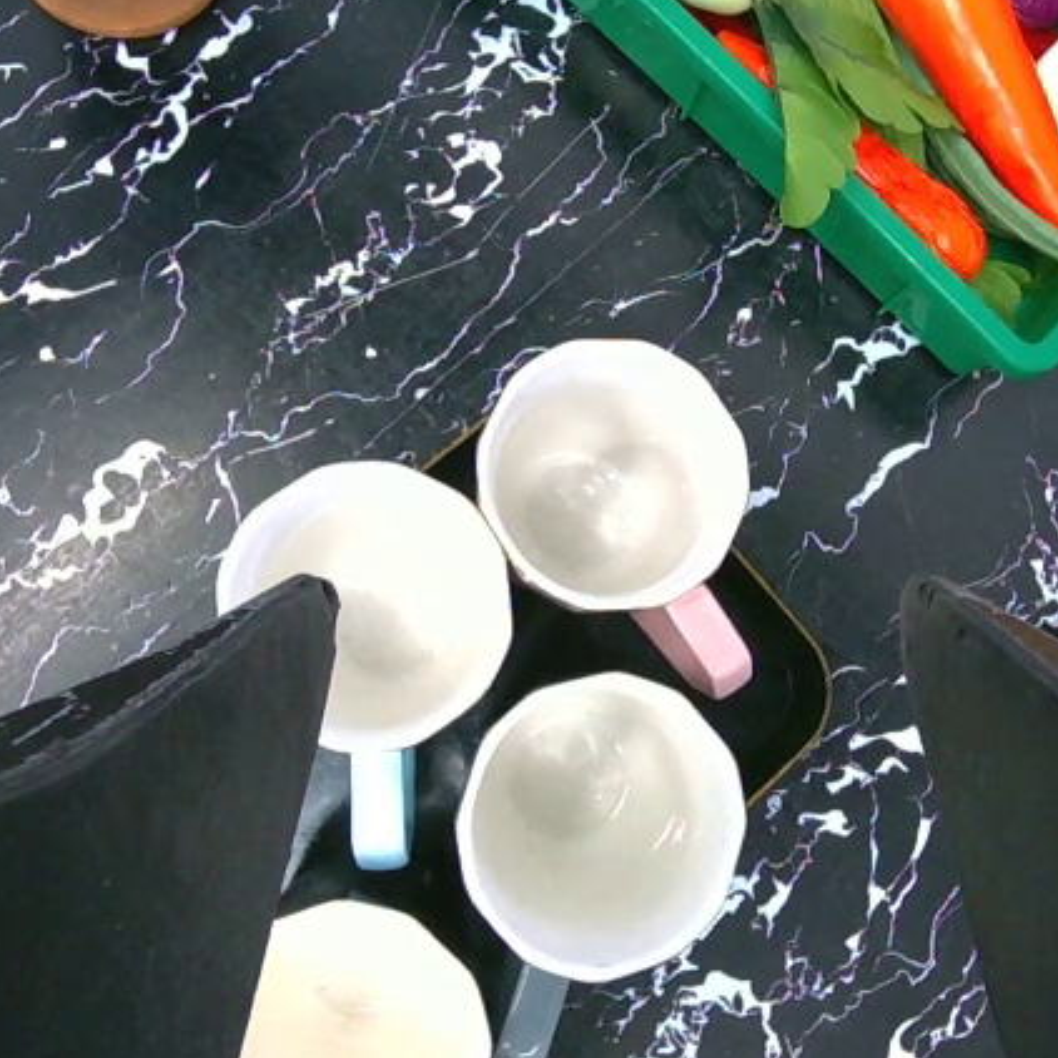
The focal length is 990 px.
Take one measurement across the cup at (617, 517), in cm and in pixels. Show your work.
True span ≈ 7.6 cm
Opposite edges: (488, 520), (741, 516)
Span in the image = √((741 − 488)² + (520 − 516)²) = 253 px
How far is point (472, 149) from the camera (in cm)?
43.1
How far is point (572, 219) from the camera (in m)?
0.43
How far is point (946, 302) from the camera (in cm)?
39.3
